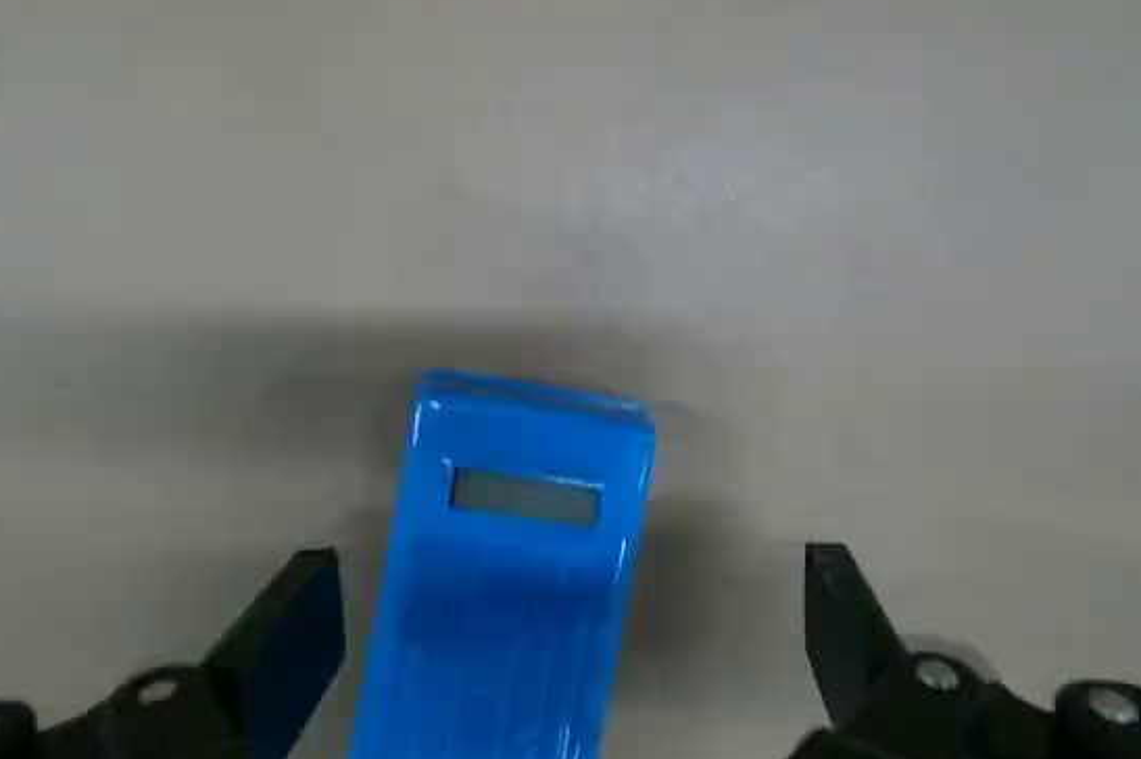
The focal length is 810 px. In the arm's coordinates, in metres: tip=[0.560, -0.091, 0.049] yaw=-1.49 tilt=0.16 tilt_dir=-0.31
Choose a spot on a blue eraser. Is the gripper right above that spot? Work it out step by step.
Blue eraser: at (503, 580)
Spot straight below the gripper: (579, 533)
Error right in the picture ≈ -0.016 m
Error up in the picture ≈ -0.010 m
Picture right, in the arm's axes = (cos(yaw), sin(yaw)) = (cos(-1.49), sin(-1.49)) = (0.081, -0.997)
Picture up, in the arm's axes = (-sin(yaw), cos(yaw)) = (0.997, 0.081)
Move = error right × picture right + error up × picture up = -0.016 × (0.081, -0.997) + (-0.010) × (0.997, 0.081) = (-0.011, 0.015) m
Goal = tip + move = (0.560, -0.091) + (-0.011, 0.015) = (0.549, -0.076) m
Distance to move = √((-0.011)² + 0.015²) = 0.019 m
Lined up (within 0.02 m)? 0.019 < 0.02, so yes
